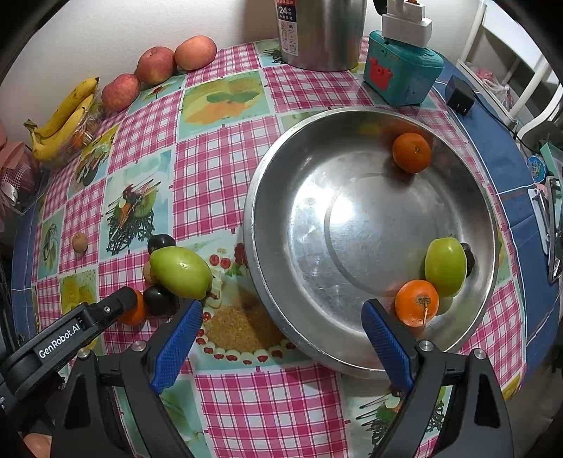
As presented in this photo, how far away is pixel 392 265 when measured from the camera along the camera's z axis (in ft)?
0.542

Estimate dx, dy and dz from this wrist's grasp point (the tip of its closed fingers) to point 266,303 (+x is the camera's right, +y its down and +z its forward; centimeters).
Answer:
(-1.0, 0.3, 0.6)

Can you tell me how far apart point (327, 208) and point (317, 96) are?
0.152m

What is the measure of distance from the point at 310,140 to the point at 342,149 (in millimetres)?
36

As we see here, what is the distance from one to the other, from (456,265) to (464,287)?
1.88 inches

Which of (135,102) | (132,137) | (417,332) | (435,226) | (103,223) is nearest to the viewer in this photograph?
(417,332)

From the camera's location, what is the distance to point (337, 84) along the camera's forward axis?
8.73 inches

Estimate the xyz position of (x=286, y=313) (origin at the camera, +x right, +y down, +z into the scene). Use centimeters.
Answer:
(0.4, 4.6, 13.6)

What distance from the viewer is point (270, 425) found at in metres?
0.135

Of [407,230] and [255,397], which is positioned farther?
[407,230]

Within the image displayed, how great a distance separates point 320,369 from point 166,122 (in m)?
0.331

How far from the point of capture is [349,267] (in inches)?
6.64

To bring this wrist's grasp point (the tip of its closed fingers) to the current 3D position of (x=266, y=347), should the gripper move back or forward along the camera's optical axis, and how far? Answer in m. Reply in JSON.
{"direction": "forward", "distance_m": 0.030}

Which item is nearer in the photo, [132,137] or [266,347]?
[266,347]

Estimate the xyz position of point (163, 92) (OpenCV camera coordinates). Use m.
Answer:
(-0.194, -0.247, 0.255)

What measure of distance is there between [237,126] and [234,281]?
0.548ft

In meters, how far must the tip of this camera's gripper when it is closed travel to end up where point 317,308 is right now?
0.044

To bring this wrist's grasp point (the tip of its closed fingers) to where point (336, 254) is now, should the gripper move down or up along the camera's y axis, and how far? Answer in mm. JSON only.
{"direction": "up", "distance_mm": 27}

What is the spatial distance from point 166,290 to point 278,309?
10.0cm

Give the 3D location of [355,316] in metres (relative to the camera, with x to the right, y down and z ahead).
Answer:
(0.060, 0.059, 0.158)

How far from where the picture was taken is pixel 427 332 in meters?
0.140

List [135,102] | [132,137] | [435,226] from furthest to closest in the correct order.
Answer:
[135,102]
[132,137]
[435,226]

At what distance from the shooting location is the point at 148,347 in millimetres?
68

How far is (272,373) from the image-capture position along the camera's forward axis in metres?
0.153

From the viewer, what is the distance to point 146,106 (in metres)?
0.249

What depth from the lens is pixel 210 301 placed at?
6.78 inches

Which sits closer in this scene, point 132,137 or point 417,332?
point 417,332
